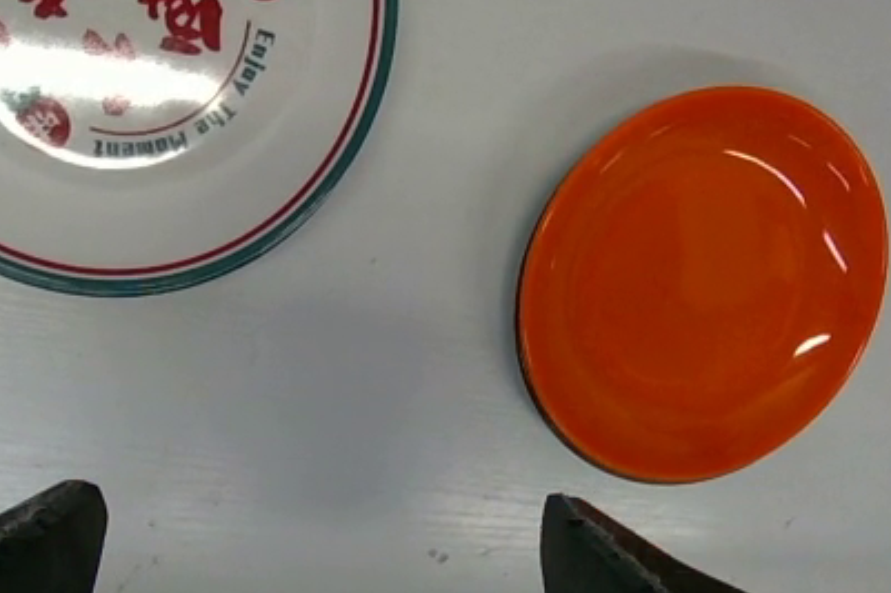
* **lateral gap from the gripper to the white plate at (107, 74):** left by 2.9 inches
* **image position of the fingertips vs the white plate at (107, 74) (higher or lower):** lower
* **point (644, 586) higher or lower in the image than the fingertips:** lower
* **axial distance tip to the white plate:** 6.9 inches
